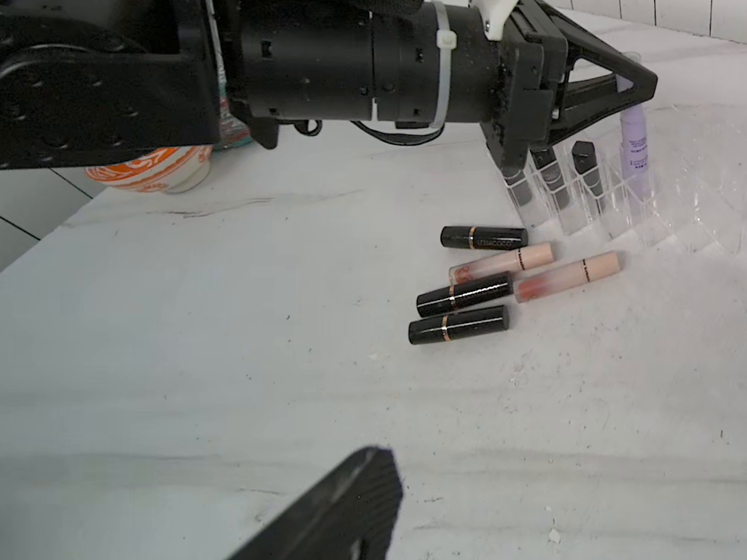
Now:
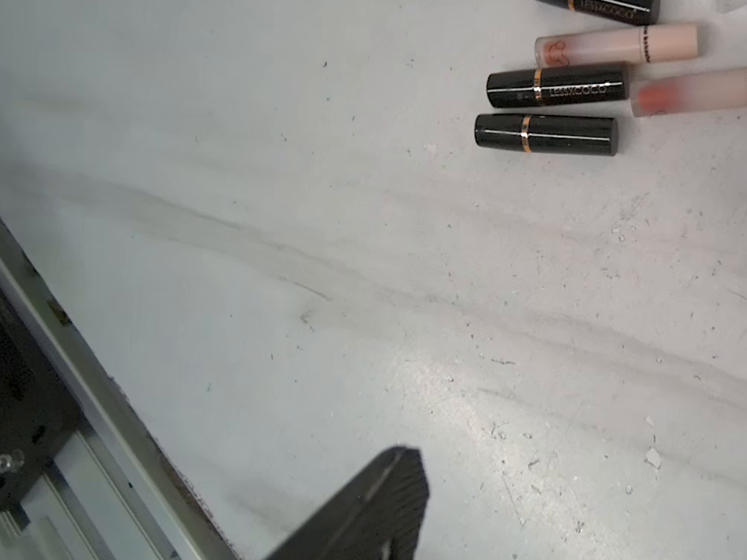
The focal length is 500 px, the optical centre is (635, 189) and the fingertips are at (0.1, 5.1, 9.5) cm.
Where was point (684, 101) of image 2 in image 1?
[547, 287]
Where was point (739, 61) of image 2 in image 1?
[578, 258]
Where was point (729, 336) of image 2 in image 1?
[596, 429]
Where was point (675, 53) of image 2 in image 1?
[539, 261]
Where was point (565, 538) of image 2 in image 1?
out of view
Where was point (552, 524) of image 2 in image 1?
out of view
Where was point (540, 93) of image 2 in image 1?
[454, 300]
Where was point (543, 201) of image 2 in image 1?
[459, 372]
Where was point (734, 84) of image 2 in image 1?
[576, 271]
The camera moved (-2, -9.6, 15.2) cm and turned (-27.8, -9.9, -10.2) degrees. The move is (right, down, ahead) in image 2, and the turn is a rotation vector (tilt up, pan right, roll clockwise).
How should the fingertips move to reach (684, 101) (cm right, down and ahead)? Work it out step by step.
Same point in image 1: (547, 287)
Lens distortion: small, but non-square pixels can throw off triangulation
Depth ≈ 26.6 cm
Right of the camera ≈ 2.6 cm
Down from the camera ≈ -4.4 cm
Offset = (right, down, depth) − fingertips = (2.6, -4.4, 26.6) − (0.1, 5.1, 9.5) = (2.5, -9.5, 17.1) cm
Between the fingers? no
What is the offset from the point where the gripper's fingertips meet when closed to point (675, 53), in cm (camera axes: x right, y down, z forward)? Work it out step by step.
Same point in image 1: (539, 261)
Lens distortion: small, but non-square pixels can throw off triangulation
Depth ≈ 27.4 cm
Right of the camera ≈ 2.2 cm
Down from the camera ≈ -6.9 cm
Offset = (right, down, depth) − fingertips = (2.2, -6.9, 27.4) − (0.1, 5.1, 9.5) = (2.1, -12.0, 17.9) cm
Between the fingers? no
